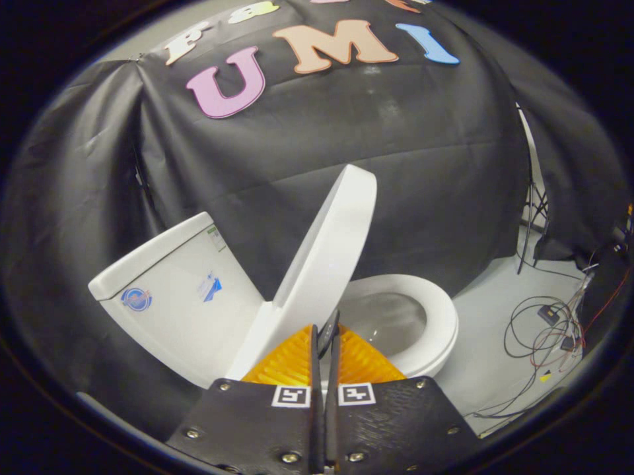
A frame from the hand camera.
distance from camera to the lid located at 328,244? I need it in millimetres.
133 mm.

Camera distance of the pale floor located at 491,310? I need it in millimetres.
582 mm.

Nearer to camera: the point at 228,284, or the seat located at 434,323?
The seat located at 434,323.

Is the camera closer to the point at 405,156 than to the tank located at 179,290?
No.

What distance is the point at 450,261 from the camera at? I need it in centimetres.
72.0 cm.

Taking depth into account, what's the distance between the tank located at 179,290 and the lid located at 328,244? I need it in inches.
13.8 in.

